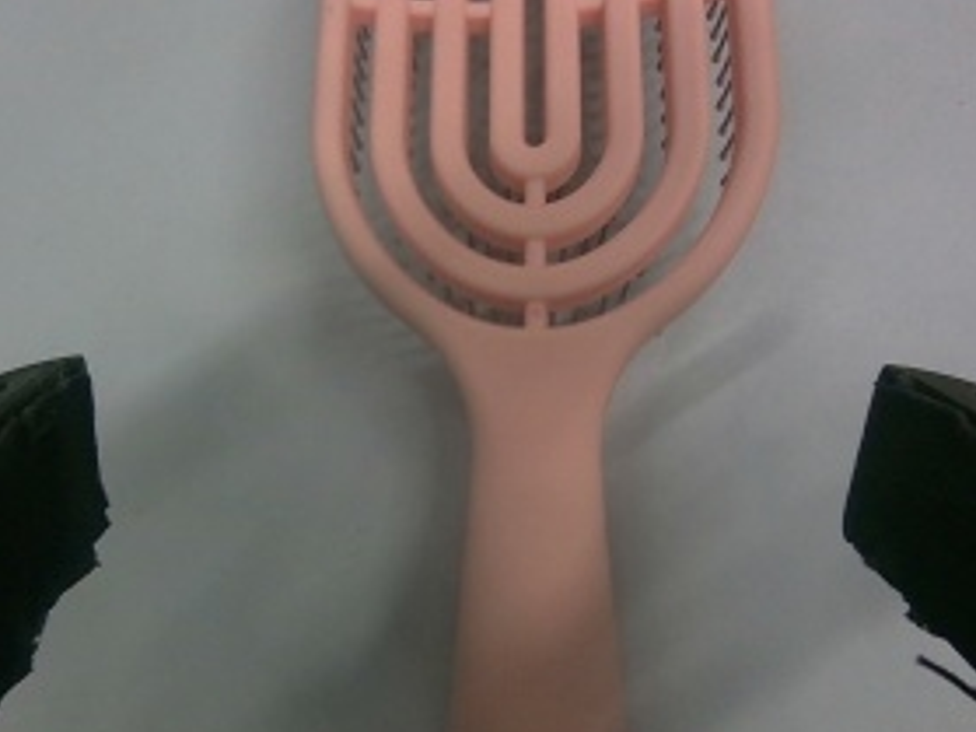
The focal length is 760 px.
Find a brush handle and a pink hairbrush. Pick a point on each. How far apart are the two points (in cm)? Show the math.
Brush handle: pixel (540, 726), depth ≈ 10.4 cm
Pink hairbrush: pixel (512, 183), depth ≈ 12.4 cm
Difference across the image ≈ 7.9 cm
Depth difference = 12.4 - 10.4 = 2.0 cm
Straight-line distance = √(difference across the image² + depth difference²) = √(7.9² + 2.0²) = 8.1 cm
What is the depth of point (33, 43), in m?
0.187
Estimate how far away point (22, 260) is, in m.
0.171
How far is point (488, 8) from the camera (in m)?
0.128
